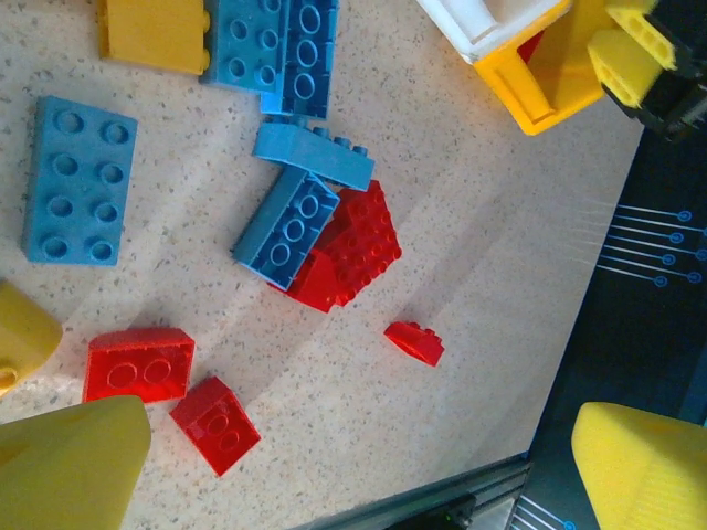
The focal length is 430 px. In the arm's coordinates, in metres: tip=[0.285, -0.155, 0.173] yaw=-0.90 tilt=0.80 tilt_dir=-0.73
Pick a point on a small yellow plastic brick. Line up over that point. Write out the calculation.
Small yellow plastic brick: pixel (158, 33)
Going straight down, the gripper lands at: (116, 255)
Offset right in the image ≈ 0.028 m
Offset up in the image ≈ 0.094 m
Image right, in the arm's axes = (cos(yaw), sin(yaw)) = (cos(-0.90), sin(-0.90)) = (0.622, -0.783)
Image up, in the arm's axes = (-sin(yaw), cos(yaw)) = (0.783, 0.622)
Move = offset right × image right + offset up × image up = 0.028 × (0.622, -0.783) + 0.094 × (0.783, 0.622) = (0.091, 0.037) m
New position = tip + move = (0.285, -0.155) + (0.091, 0.037) = (0.376, -0.118) m
Length of the move = √(0.091² + 0.037²) = 0.098 m
Lined up already (within 0.02 m)? 0.098 ≥ 0.02, so no
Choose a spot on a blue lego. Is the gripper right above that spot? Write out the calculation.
Blue lego: pixel (84, 144)
Going straight down, the gripper lands at: (116, 255)
Offset right in the image ≈ -0.008 m
Offset up in the image ≈ 0.052 m
Image right, in the arm's axes = (cos(yaw), sin(yaw)) = (cos(-0.90), sin(-0.90)) = (0.622, -0.783)
Image up, in the arm's axes = (-sin(yaw), cos(yaw)) = (0.783, 0.622)
Move = offset right × image right + offset up × image up = -0.008 × (0.622, -0.783) + 0.052 × (0.783, 0.622) = (0.036, 0.039) m
New position = tip + move = (0.285, -0.155) + (0.036, 0.039) = (0.321, -0.116) m
Length of the move = √(0.036² + 0.039²) = 0.053 m
Lined up (within 0.02 m)? 0.053 ≥ 0.02, so no
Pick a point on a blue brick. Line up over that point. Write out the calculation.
Blue brick: pixel (283, 231)
Going straight down, the gripper lands at: (116, 255)
Offset right in the image ≈ 0.080 m
Offset up in the image ≈ 0.000 m
Image right, in the arm's axes = (cos(yaw), sin(yaw)) = (cos(-0.90), sin(-0.90)) = (0.622, -0.783)
Image up, in the arm's axes = (-sin(yaw), cos(yaw)) = (0.783, 0.622)
Move = offset right × image right + offset up × image up = 0.080 × (0.622, -0.783) + 0.000 × (0.783, 0.622) = (0.050, -0.063) m
New position = tip + move = (0.285, -0.155) + (0.050, -0.063) = (0.335, -0.218) m
Length of the move = √(0.050² + (-0.063)²) = 0.080 m
Lined up already (within 0.02 m)? 0.080 ≥ 0.02, so no
